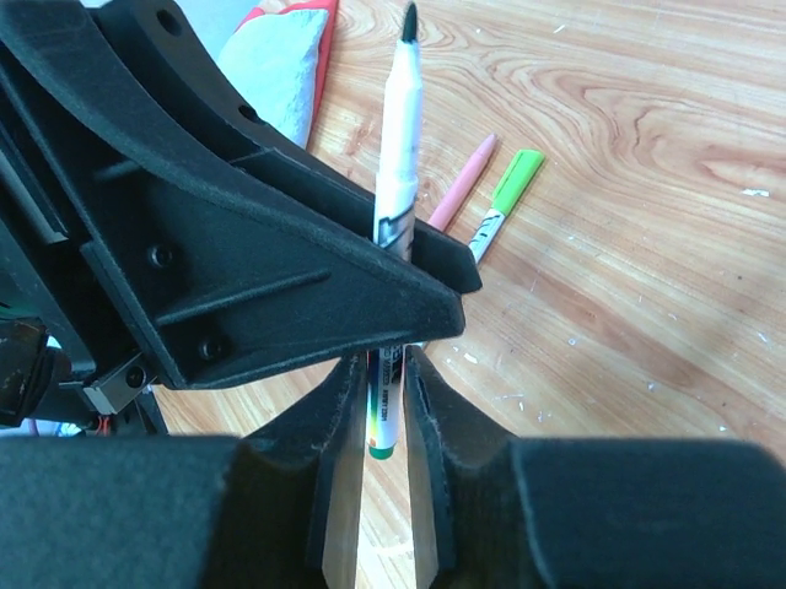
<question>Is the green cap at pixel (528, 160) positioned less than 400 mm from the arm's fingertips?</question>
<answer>Yes.</answer>
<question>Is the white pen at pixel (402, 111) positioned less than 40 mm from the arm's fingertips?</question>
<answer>No.</answer>
